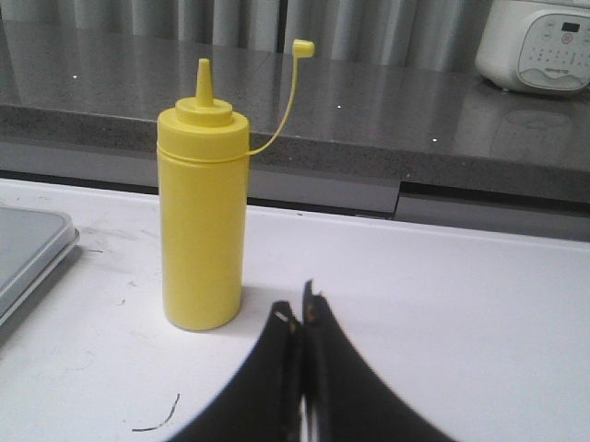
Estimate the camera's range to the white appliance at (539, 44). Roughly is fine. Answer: approximately 31 inches
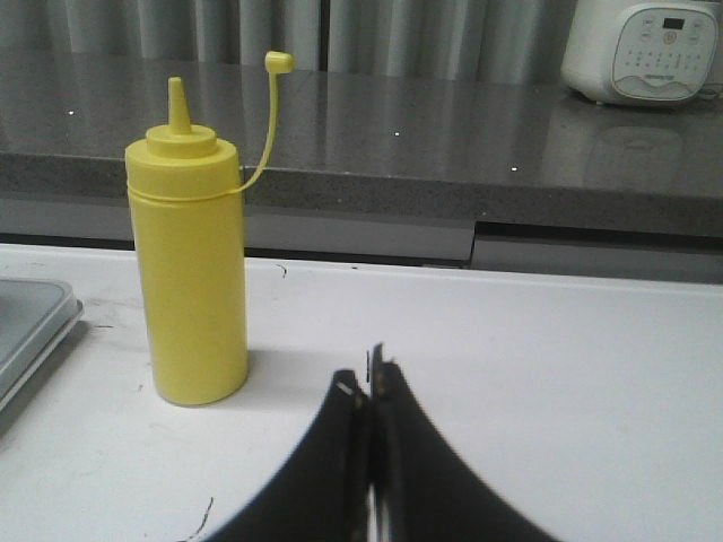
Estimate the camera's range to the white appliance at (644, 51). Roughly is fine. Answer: approximately 32 inches
